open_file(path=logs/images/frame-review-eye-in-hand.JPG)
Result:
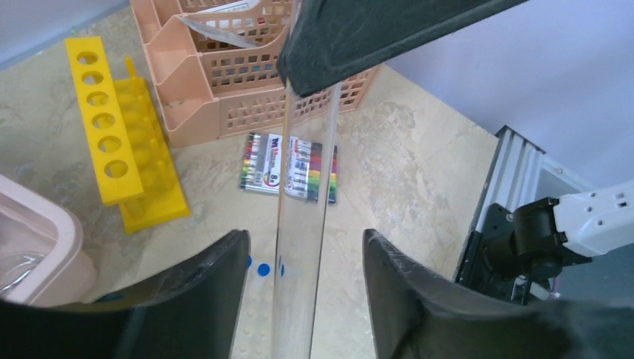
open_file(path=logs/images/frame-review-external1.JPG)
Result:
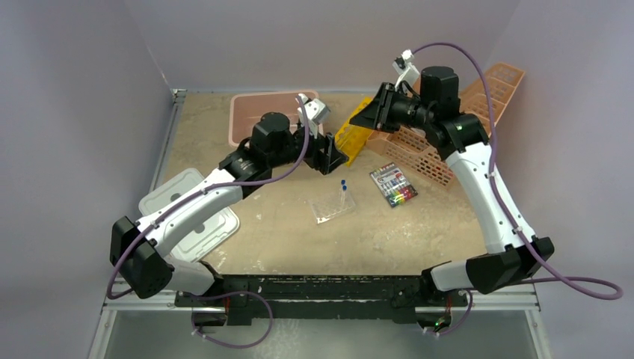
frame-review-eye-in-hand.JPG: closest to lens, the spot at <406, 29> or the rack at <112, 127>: The spot at <406, 29>
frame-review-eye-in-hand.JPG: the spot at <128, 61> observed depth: 41 centimetres
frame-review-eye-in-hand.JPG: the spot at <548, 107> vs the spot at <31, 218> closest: The spot at <31, 218>
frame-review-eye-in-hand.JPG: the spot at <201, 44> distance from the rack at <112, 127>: 20 centimetres
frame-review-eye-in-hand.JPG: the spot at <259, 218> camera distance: 45 centimetres
